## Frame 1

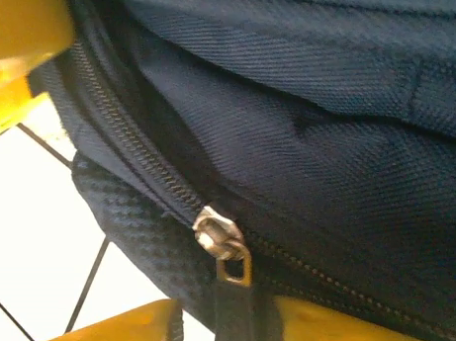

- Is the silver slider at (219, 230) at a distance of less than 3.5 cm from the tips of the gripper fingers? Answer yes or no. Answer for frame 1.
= Yes.
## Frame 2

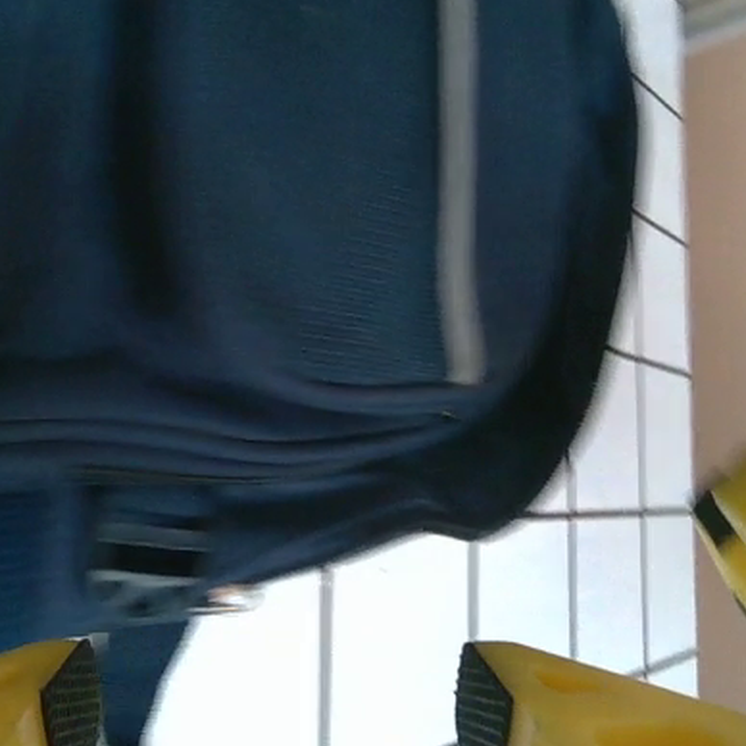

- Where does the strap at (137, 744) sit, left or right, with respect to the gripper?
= left
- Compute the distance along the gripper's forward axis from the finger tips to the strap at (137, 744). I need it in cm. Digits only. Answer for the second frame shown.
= 9
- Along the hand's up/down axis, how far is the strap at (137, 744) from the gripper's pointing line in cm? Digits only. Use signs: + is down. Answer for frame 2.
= +12
